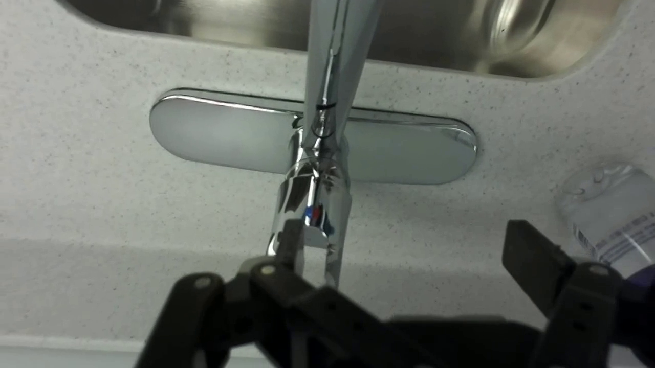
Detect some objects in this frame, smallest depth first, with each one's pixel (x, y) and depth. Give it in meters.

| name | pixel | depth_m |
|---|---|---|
| chrome faucet | [314, 190] | 0.219 |
| clear plastic bottle | [609, 208] | 0.304 |
| stainless steel sink | [521, 38] | 0.362 |

